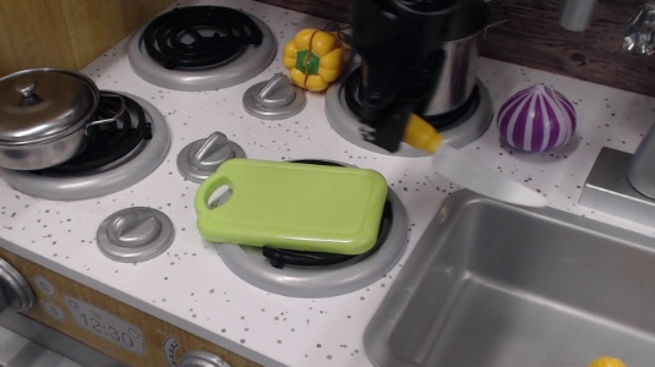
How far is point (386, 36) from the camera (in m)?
0.437
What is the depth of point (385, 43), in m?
0.442
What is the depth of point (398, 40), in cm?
43.5
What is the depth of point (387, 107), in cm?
45.5
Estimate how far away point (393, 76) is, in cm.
44.5
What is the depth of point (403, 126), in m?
0.470
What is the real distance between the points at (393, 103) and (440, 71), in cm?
5.7
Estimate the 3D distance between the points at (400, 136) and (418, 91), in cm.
4.2
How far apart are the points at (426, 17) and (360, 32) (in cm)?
5.0
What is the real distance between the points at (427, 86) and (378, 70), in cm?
5.8
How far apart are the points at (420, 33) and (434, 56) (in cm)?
5.7
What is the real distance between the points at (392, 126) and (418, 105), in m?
0.056
